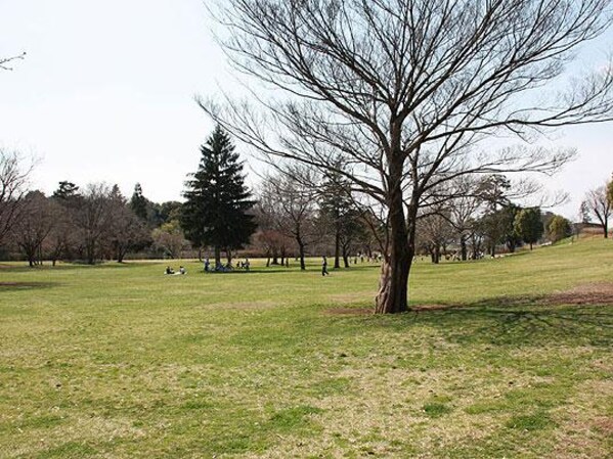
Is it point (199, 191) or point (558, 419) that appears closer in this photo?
point (558, 419)

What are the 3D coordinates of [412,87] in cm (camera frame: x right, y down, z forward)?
(261, -349, 1283)

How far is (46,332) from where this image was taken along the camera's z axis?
40.2 feet

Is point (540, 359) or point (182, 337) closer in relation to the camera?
point (540, 359)

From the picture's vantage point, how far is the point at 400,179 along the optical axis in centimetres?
1318

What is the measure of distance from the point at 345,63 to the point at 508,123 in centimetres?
419

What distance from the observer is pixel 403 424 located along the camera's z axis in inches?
215

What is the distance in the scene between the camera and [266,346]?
10.2 metres

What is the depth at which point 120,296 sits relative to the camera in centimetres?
2123

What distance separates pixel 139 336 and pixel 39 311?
681cm

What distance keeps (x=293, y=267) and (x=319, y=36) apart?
4103 centimetres

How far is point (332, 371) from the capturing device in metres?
8.01

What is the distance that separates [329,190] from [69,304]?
11.0m

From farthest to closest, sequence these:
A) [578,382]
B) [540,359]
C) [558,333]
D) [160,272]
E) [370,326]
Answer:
1. [160,272]
2. [370,326]
3. [558,333]
4. [540,359]
5. [578,382]

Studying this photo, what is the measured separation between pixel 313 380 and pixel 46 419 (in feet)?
11.3

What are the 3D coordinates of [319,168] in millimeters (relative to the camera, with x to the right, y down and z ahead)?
(337, -1555, 13226)

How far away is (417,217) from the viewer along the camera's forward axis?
14.3 metres

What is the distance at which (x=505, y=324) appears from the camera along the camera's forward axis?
10.8 metres

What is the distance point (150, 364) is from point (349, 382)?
11.7 feet

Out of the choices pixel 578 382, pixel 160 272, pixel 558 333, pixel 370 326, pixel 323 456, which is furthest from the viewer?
pixel 160 272

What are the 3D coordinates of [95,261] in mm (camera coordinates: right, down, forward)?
(-25979, 3911, 64401)

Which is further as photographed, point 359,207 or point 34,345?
point 359,207

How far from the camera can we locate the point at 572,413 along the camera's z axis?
550 centimetres
